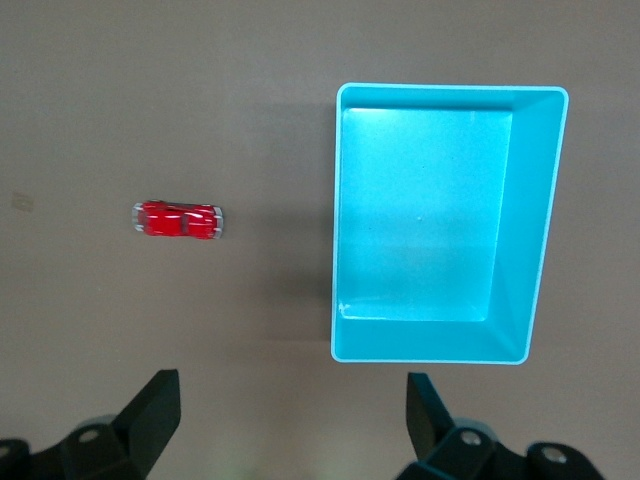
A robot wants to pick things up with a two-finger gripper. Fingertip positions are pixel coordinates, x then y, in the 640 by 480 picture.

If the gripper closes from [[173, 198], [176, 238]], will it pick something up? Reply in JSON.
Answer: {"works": true}

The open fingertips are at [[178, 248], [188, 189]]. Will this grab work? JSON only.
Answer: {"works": true}

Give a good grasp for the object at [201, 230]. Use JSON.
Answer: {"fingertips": [[179, 197], [179, 241]]}

